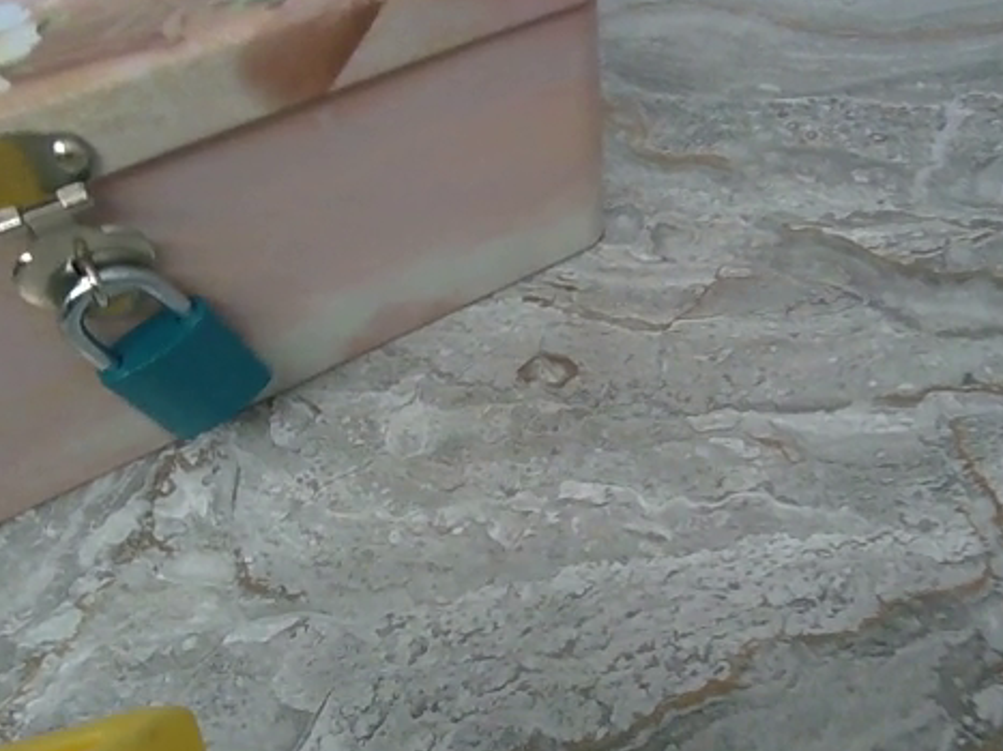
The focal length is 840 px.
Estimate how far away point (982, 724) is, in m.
0.16
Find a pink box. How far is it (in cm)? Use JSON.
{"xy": [353, 207], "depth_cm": 17.9}
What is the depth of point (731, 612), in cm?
16.9
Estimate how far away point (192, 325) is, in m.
0.17
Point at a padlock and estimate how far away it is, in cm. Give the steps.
Pixel: (181, 363)
Edges: (116, 391), (204, 303)
Apparent span = √((204 − 116)² + (391 − 303)²) = 124 px
Real span ≈ 2.4 cm
Depth = focal length × real span / apparent span = 840 × 2.4 / 124 = 16.3 cm
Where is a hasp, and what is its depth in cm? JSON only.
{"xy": [20, 179], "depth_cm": 13.5}
